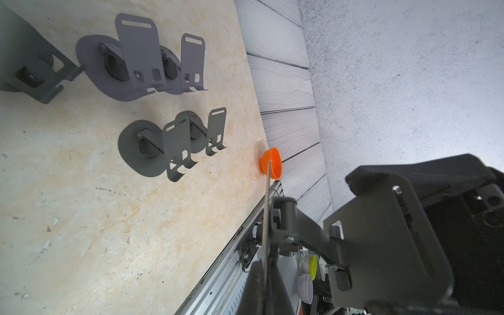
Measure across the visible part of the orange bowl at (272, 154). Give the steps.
Actual size ≈ 8.0 cm
Edges: (259, 163), (281, 163)
Size in pixels = 281 − 259 = 22 px
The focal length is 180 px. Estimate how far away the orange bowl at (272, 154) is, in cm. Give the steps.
Distance = focal length × actual size / size in pixels = 180 × 8.0 / 22 = 65.5 cm
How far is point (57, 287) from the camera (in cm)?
18.0
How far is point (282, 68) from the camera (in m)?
0.655
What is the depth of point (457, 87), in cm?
57.0
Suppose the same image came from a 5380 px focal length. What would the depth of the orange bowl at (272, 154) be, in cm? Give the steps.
Distance = focal length × actual size / size in pixels = 5380 × 8.0 / 22 = 1956.4 cm
